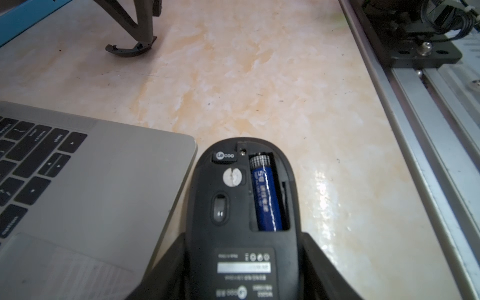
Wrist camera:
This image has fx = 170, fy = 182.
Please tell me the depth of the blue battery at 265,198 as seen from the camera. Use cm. About 8.4 centimeters.
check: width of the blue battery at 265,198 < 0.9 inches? yes
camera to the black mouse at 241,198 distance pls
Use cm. Looks like 8.4 centimeters.
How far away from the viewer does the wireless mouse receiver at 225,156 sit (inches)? 3.8 inches, roughly.
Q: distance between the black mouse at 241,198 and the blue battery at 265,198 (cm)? Approximately 1.2 centimeters.
